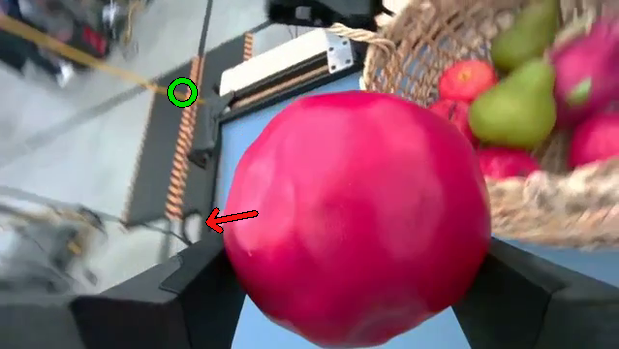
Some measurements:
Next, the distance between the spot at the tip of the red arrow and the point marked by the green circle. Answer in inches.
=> Between the spot at the tip of the red arrow and the point marked by the green circle, the distance is 87.0 inches.
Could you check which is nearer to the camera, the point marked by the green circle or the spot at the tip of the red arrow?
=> Depth-wise, of the point marked by the green circle and the spot at the tip of the red arrow, the nearer is the spot at the tip of the red arrow.
